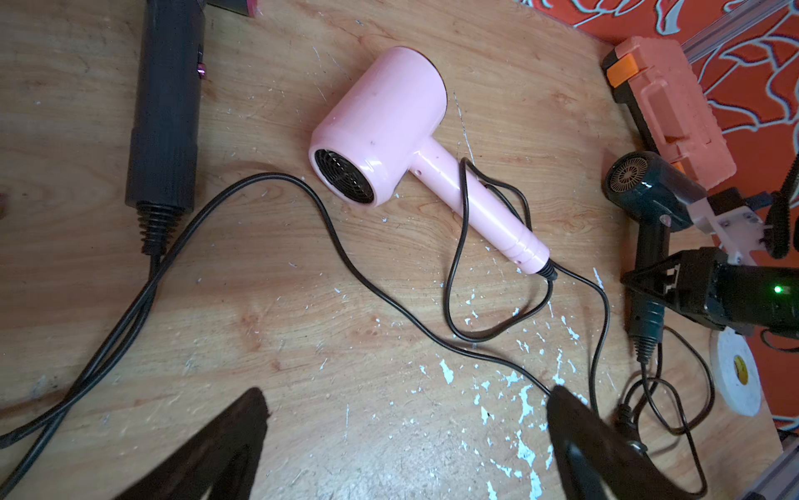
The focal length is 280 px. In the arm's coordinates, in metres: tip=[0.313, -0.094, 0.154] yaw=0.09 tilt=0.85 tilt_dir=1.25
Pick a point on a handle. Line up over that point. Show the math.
Handle: at (434, 165)
Where the gripper would land: (331, 363)
Error right in the picture ≈ 0.067 m
Error up in the picture ≈ 0.149 m
Picture right, in the arm's axes = (cos(yaw), sin(yaw)) = (cos(0.09), sin(0.09)) = (0.996, 0.090)
Picture up, in the arm's axes = (-sin(yaw), cos(yaw)) = (-0.090, 0.996)
Move = error right × picture right + error up × picture up = 0.067 × (0.996, 0.090) + 0.149 × (-0.090, 0.996) = (0.053, 0.154) m
Goal = tip + move = (0.313, -0.094) + (0.053, 0.154) = (0.366, 0.060) m
Distance to move = √(0.053² + 0.154²) = 0.163 m
Lined up before moving (within 0.02 m)? 0.163 ≥ 0.02, so no
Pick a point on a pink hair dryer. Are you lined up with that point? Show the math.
Pink hair dryer: at (373, 139)
Where the gripper would land: (331, 363)
Error right in the picture ≈ 0.006 m
Error up in the picture ≈ 0.141 m
Picture right, in the arm's axes = (cos(yaw), sin(yaw)) = (cos(0.09), sin(0.09)) = (0.996, 0.090)
Picture up, in the arm's axes = (-sin(yaw), cos(yaw)) = (-0.090, 0.996)
Move = error right × picture right + error up × picture up = 0.006 × (0.996, 0.090) + 0.141 × (-0.090, 0.996) = (-0.007, 0.141) m
Goal = tip + move = (0.313, -0.094) + (-0.007, 0.141) = (0.306, 0.047) m
Distance to move = √((-0.007)² + 0.141²) = 0.141 m
Lined up (within 0.02 m)? 0.141 ≥ 0.02, so no
